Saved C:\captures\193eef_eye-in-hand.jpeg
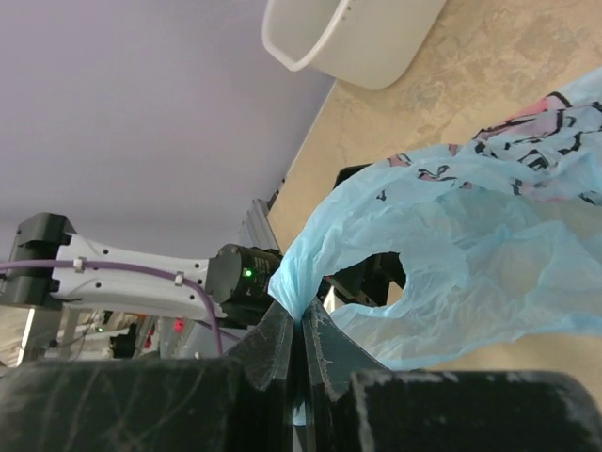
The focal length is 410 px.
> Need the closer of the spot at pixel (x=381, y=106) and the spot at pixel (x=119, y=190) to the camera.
The spot at pixel (x=381, y=106).
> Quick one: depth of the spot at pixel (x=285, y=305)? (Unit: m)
0.121 meters.
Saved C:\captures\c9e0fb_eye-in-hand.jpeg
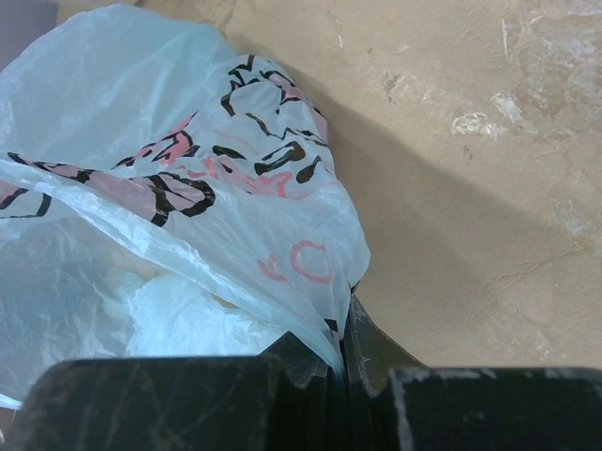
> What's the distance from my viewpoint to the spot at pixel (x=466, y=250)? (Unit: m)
0.250 meters.
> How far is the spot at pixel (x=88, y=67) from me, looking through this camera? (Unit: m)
0.273 meters.
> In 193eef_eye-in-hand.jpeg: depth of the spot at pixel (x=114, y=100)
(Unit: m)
0.717 meters.
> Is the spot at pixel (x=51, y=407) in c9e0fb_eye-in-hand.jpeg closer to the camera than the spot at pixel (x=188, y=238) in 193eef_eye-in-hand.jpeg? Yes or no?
Yes.
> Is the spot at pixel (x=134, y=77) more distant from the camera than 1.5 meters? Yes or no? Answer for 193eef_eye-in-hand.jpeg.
No.
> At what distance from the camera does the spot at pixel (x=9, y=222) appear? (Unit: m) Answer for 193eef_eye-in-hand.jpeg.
0.784 meters.
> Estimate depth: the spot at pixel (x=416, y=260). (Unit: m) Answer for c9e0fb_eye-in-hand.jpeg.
0.273 meters.
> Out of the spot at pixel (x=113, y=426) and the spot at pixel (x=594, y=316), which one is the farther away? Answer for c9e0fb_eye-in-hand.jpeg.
The spot at pixel (x=594, y=316).
